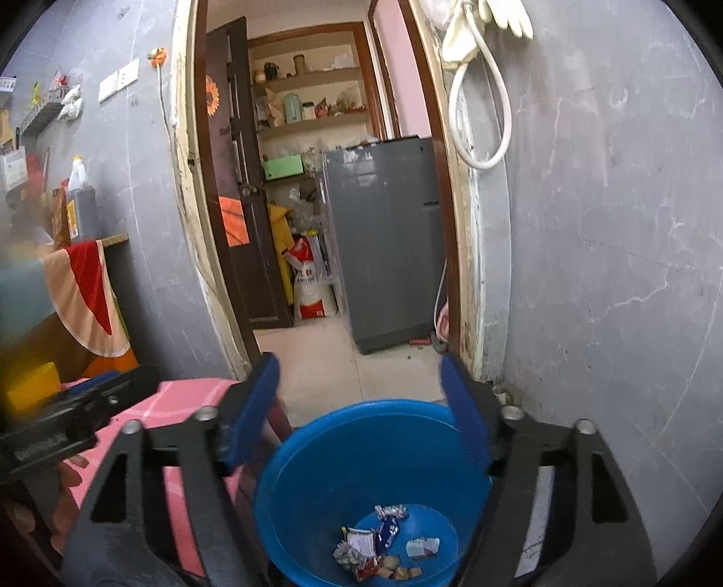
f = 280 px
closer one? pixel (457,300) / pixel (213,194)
pixel (213,194)
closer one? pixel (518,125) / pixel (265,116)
pixel (518,125)
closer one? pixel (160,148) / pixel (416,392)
pixel (160,148)
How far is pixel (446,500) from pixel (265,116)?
2075 millimeters
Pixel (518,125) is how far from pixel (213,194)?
816 millimeters
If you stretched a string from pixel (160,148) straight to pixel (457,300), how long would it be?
951 millimeters
